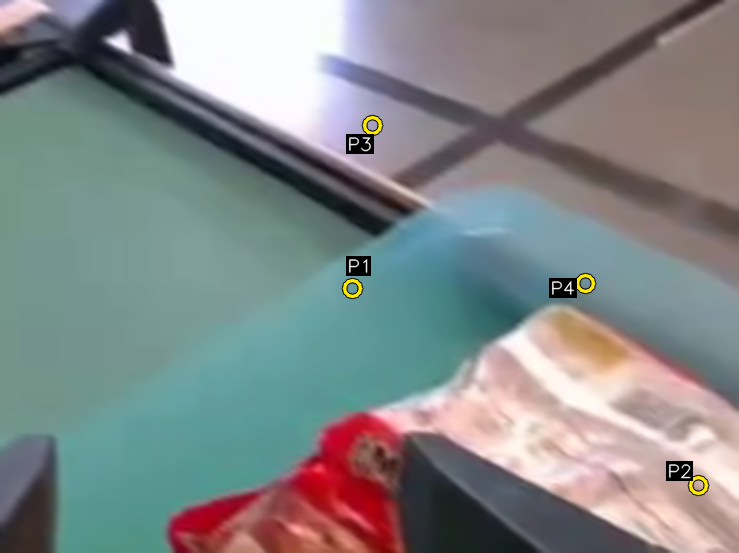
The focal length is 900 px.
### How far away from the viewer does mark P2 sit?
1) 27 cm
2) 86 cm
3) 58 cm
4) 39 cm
1)

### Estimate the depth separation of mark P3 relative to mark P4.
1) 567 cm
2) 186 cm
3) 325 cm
2)

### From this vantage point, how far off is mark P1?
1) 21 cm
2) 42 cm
2)

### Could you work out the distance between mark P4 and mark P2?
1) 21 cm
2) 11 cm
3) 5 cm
2)

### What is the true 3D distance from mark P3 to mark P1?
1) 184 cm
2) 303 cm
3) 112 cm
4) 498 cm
1)

